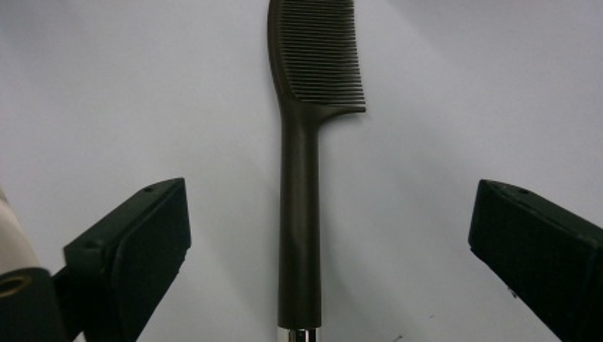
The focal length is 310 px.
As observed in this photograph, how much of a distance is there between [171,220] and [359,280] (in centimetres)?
10.1

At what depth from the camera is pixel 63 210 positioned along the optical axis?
0.159 m

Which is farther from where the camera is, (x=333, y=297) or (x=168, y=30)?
(x=168, y=30)

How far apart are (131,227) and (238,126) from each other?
0.368ft

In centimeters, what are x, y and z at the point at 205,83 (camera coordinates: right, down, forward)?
(-5.5, -5.0, 17.7)

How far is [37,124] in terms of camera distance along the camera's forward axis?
0.172m

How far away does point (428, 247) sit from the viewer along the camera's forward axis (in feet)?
0.499

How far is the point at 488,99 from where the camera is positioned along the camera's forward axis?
0.173 metres

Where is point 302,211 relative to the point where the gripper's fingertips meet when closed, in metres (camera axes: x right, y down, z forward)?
(-0.008, 0.012, 0.030)

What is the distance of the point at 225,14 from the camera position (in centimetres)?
19.0

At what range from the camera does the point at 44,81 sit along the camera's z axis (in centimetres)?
17.9

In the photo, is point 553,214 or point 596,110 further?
point 596,110

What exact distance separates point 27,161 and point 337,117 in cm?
17.0

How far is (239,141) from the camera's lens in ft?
0.550

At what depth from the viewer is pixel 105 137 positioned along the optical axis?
6.66 inches

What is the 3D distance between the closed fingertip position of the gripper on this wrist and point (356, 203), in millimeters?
51

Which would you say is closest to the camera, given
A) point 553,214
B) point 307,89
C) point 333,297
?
point 553,214

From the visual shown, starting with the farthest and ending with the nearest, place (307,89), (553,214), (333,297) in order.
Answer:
1. (307,89)
2. (333,297)
3. (553,214)

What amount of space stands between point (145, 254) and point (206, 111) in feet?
0.388

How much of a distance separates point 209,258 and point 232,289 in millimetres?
19

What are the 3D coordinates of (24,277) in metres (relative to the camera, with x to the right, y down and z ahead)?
(-0.044, 0.017, 0.049)

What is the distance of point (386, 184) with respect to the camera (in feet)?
0.528

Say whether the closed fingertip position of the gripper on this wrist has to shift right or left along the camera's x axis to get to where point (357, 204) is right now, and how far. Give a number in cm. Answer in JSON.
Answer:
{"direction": "right", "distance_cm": 2.0}

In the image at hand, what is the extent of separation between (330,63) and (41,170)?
0.167 m

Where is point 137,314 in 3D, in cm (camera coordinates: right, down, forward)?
(-3.4, 3.0, 6.4)

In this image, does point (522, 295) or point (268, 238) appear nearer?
point (522, 295)

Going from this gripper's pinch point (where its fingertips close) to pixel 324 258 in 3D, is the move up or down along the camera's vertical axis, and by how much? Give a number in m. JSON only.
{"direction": "down", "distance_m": 0.036}
